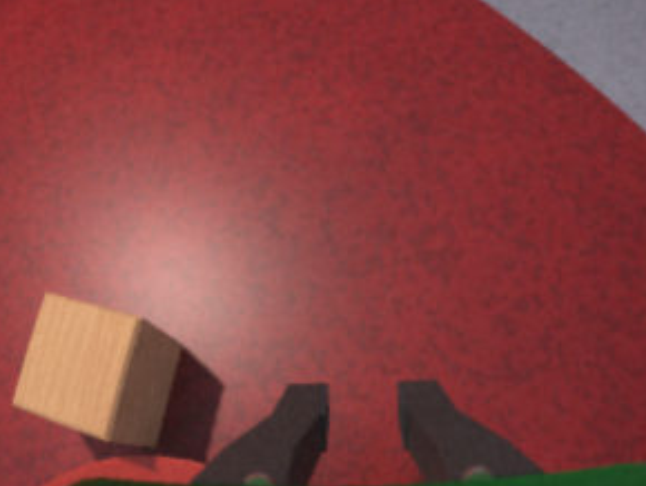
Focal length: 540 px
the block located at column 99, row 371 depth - 161 millimetres.
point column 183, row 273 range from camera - 216 millimetres.
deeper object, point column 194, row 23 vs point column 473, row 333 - Point column 194, row 23.
